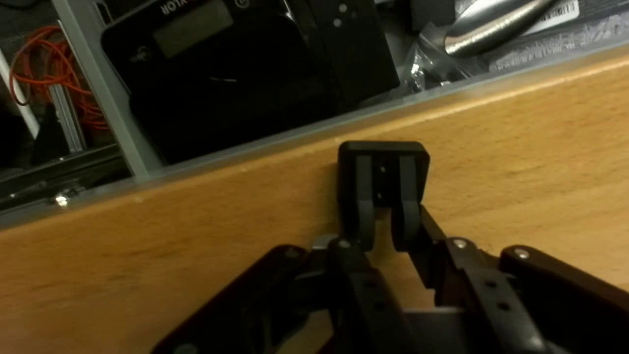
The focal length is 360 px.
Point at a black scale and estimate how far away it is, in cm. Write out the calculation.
Position in the image: (241, 69)
Edge pixels: (130, 92), (377, 18)
Size in pixels = sqrt((377 - 130)**2 + (92 - 18)**2) = 258 px
Real size ~ 20.1 cm
Distance from the camera = focal length * real size / size in pixels = 360 * 20.1 / 258 = 28.0 cm
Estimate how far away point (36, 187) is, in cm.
46.5
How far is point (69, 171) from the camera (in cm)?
47.9
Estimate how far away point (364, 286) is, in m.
0.10
